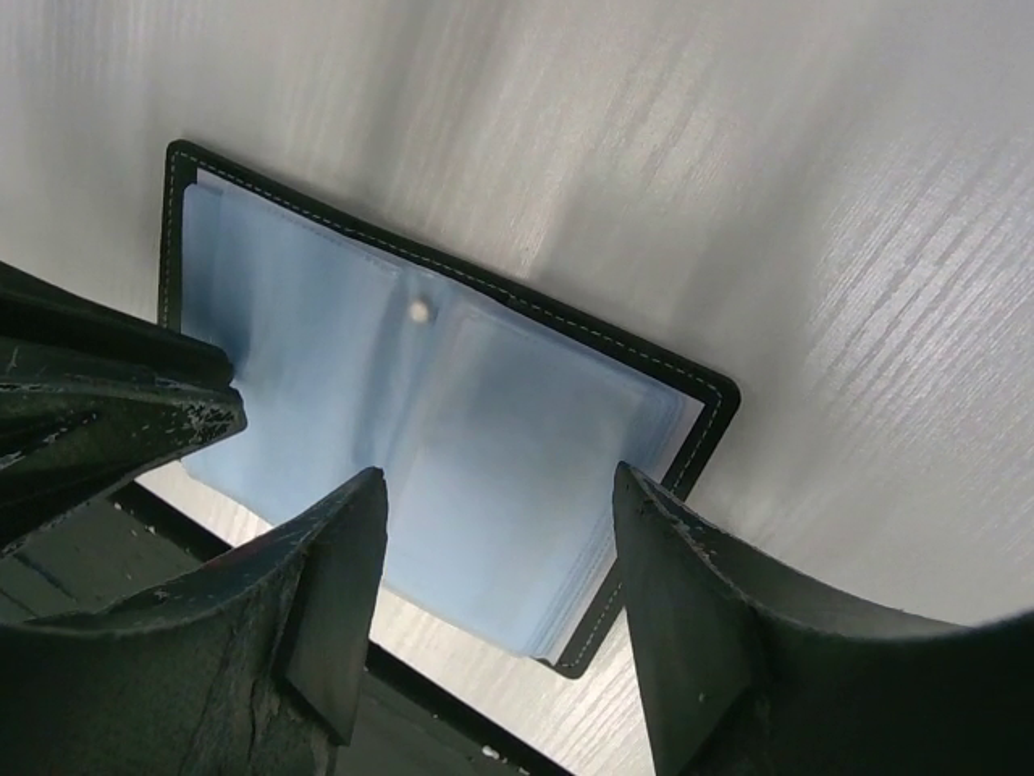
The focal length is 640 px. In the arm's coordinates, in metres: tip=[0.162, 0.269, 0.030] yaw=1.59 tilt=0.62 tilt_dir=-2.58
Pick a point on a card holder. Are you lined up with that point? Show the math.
Card holder: at (378, 351)
Where the gripper would land if lowered vertically: (521, 453)
Gap right in the image ≈ -0.039 m
Gap up in the image ≈ 0.024 m
Image right, in the arm's axes = (cos(yaw), sin(yaw)) = (cos(1.59), sin(1.59)) = (-0.019, 1.000)
Image up, in the arm's axes = (-sin(yaw), cos(yaw)) = (-1.000, -0.019)
Move = gap right * image right + gap up * image up = -0.039 * (-0.019, 1.000) + 0.024 * (-1.000, -0.019) = (-0.023, -0.039) m
Target = tip + move = (0.162, 0.269) + (-0.023, -0.039) = (0.139, 0.230) m
Distance to move = sqrt((-0.023)^2 + (-0.039)^2) = 0.045 m
Lined up (within 0.02 m)? 0.045 >= 0.02, so no
